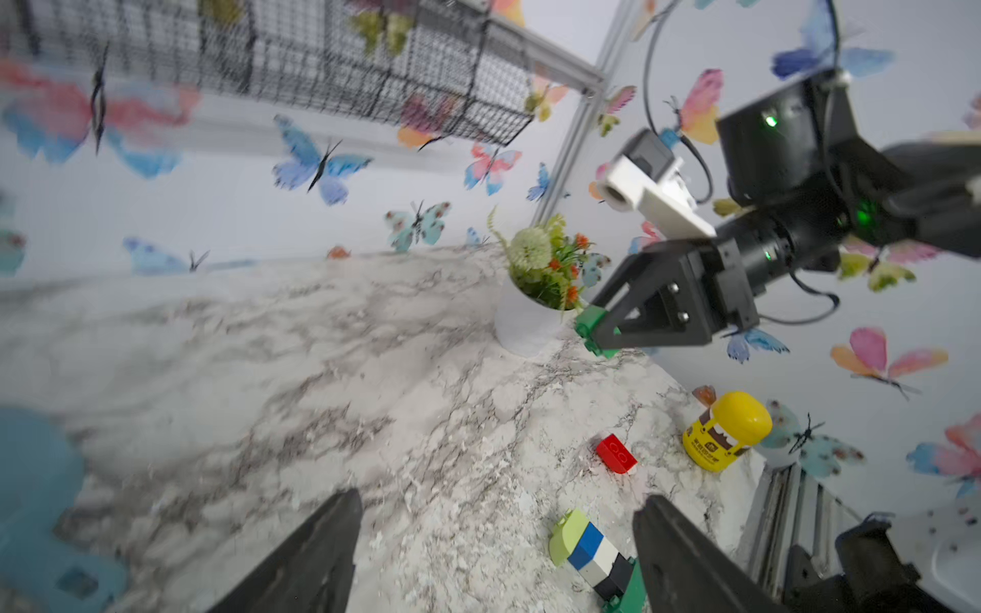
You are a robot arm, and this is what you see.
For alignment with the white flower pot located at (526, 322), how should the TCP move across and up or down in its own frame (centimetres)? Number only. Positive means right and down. [+5.0, +16.9]
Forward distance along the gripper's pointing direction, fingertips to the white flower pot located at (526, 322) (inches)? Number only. 16.2
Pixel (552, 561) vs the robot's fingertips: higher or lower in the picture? lower
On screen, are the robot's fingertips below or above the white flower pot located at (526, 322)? below
